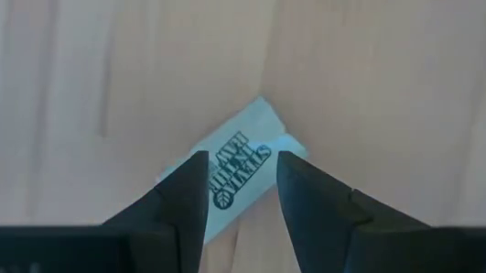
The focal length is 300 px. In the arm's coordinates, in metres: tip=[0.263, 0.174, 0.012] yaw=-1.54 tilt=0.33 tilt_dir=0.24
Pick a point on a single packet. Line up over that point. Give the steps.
Single packet: pixel (238, 171)
Going straight down, the gripper lands at: (248, 159)
Gap right in the image ≈ -0.004 m
Gap up in the image ≈ -0.005 m
Image right, in the arm's axes = (cos(yaw), sin(yaw)) = (cos(-1.54), sin(-1.54)) = (0.031, -1.000)
Image up, in the arm's axes = (-sin(yaw), cos(yaw)) = (1.000, 0.031)
Move = gap right × image right + gap up × image up = -0.004 × (0.031, -1.000) + (-0.005) × (1.000, 0.031) = (-0.005, 0.004) m
Target = tip + move = (0.263, 0.174) + (-0.005, 0.004) = (0.258, 0.178) m
Length of the move = √((-0.005)² + 0.004²) = 0.006 m
Lined up already (within 0.02 m)? 0.006 < 0.02, so yes
